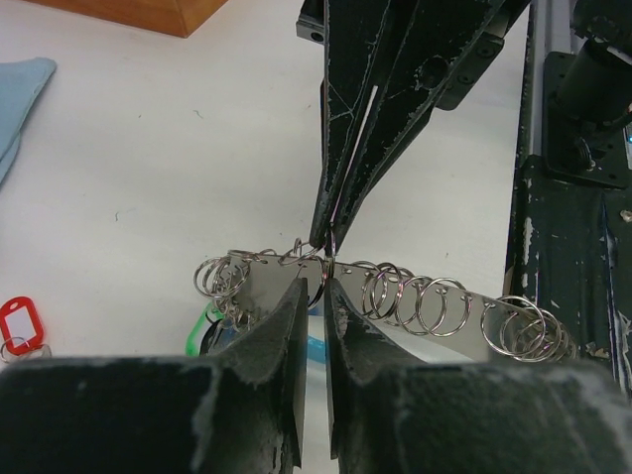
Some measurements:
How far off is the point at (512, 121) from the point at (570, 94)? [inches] about 2.1 in
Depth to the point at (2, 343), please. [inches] about 10.1 in
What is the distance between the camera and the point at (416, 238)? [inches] about 12.0 in
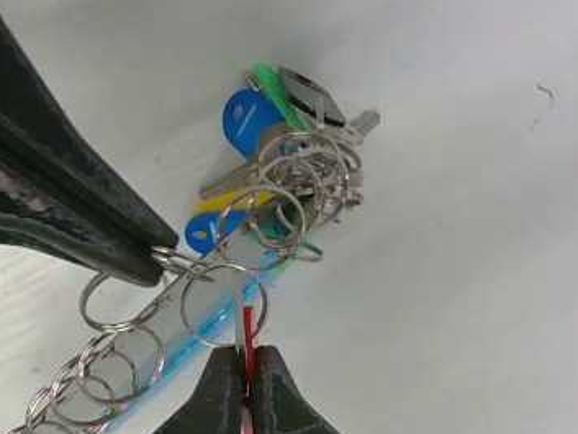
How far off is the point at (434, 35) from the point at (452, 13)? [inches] about 0.4 in
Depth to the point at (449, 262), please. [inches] about 11.1 in
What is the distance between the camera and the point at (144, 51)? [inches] about 9.4 in
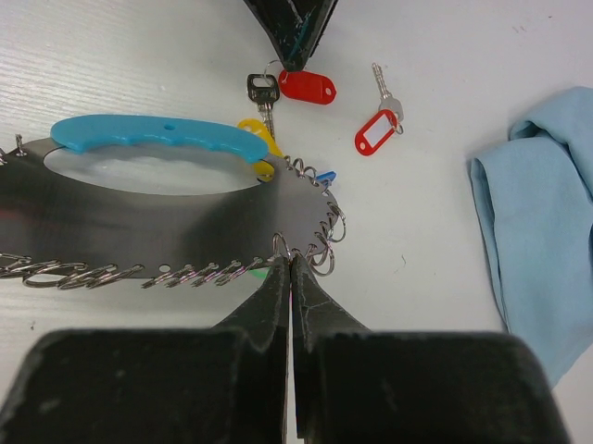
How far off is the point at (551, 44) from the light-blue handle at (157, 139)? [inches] about 18.5 in
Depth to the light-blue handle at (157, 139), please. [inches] about 7.8 in
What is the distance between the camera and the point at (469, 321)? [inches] about 13.9 in
